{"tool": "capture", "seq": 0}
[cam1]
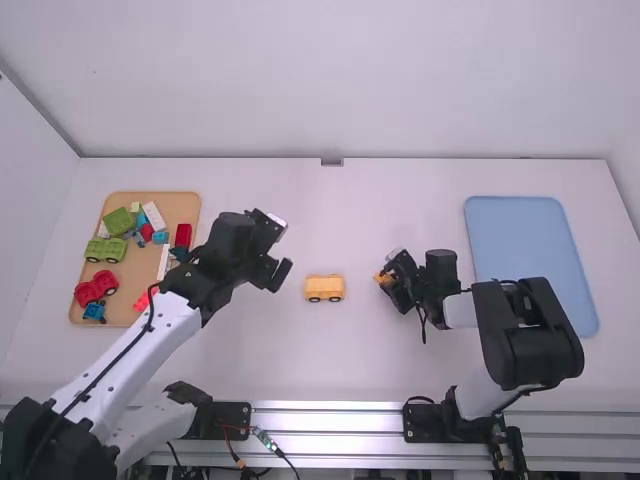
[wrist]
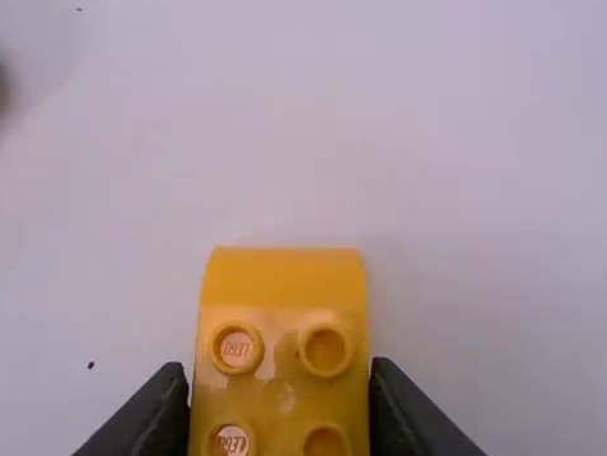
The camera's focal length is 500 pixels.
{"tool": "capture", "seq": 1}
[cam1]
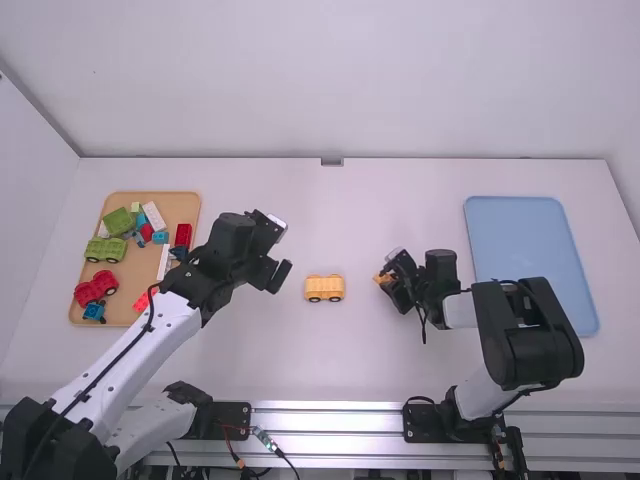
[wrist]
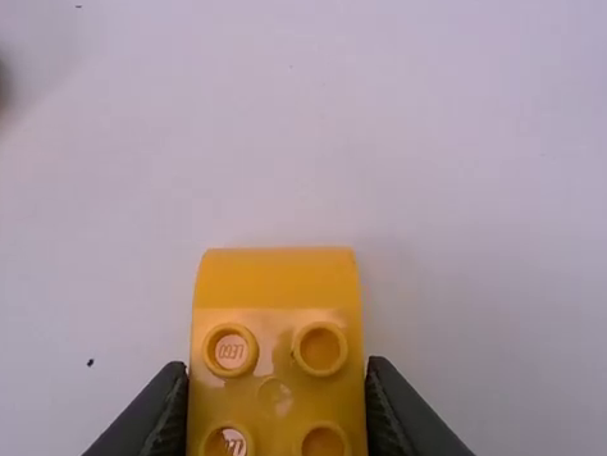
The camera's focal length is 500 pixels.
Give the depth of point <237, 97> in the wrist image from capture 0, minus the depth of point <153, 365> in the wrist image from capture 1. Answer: 0.021 metres
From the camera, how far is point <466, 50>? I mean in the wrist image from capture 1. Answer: approx. 0.134 metres
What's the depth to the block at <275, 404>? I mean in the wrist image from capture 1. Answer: approx. 0.087 metres
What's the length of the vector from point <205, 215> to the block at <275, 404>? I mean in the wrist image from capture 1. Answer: approx. 0.051 metres
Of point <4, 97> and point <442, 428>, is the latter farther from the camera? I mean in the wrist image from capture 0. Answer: nope
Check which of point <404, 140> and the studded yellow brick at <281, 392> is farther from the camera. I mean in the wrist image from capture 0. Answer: point <404, 140>
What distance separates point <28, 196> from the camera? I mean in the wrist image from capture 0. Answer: approx. 0.123 metres
